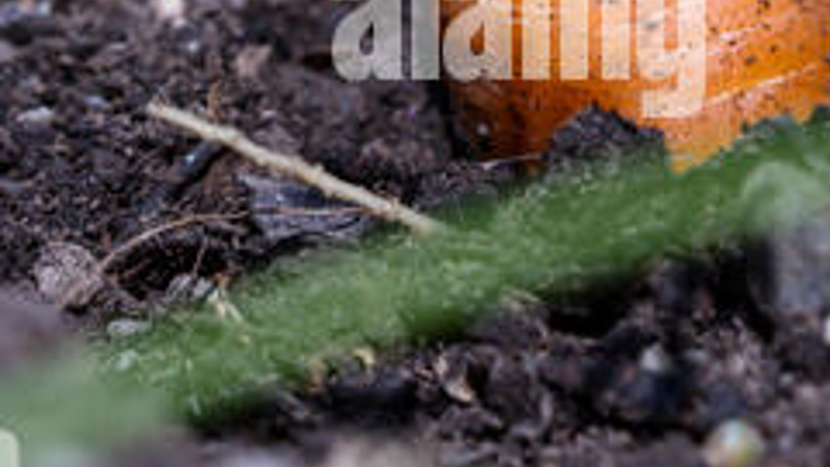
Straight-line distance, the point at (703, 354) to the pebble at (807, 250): 1.2 cm.
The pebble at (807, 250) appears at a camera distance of 20.9 cm.
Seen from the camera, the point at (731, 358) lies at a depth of 21.0 cm.
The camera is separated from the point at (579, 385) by 21.3 cm.
